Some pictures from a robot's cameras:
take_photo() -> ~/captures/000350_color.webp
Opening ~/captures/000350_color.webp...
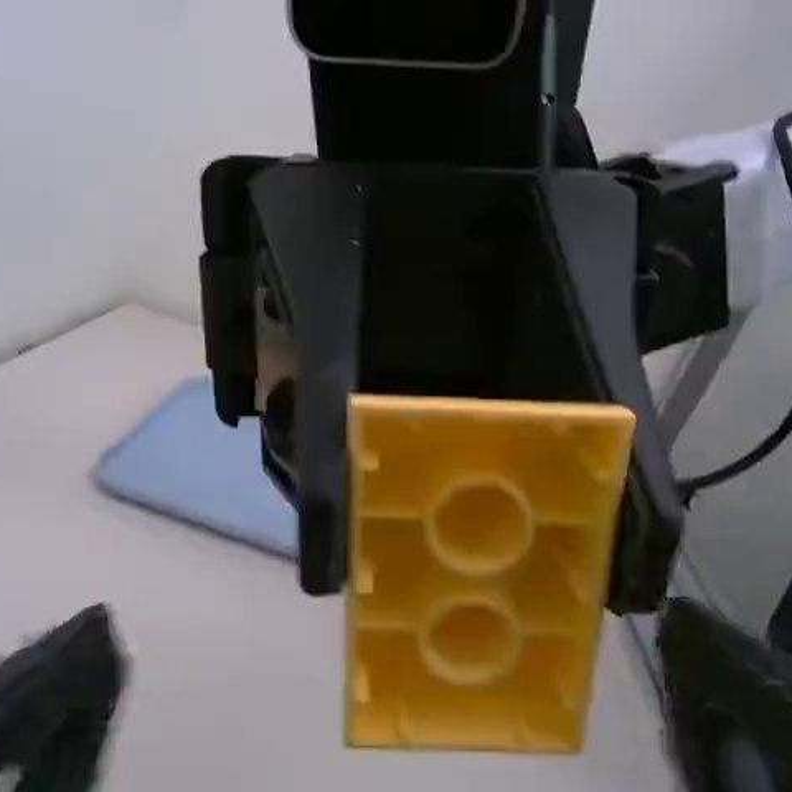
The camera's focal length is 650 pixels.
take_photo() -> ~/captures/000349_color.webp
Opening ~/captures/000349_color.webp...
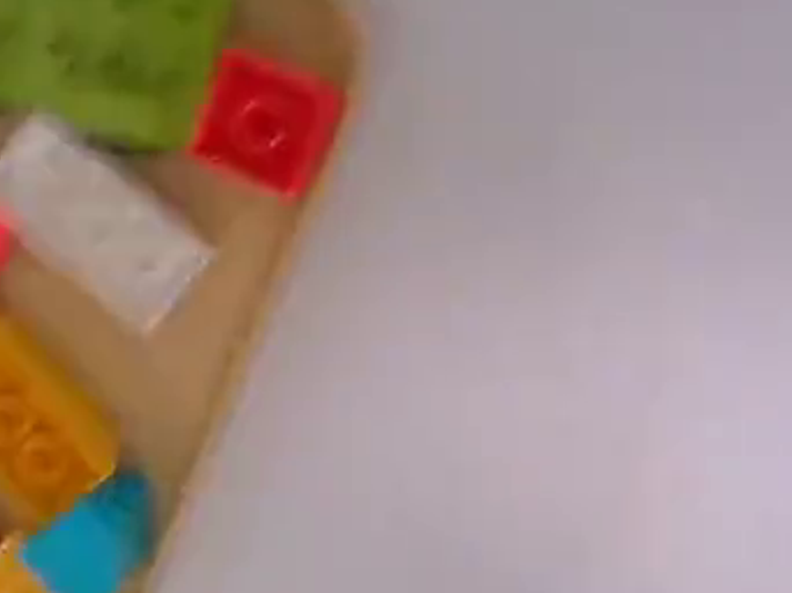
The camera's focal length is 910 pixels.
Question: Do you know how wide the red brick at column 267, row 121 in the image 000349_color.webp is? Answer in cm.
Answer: 3.4

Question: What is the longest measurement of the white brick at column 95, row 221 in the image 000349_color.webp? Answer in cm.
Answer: 6.6

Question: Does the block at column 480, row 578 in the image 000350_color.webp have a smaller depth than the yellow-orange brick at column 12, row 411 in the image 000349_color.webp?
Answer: Yes.

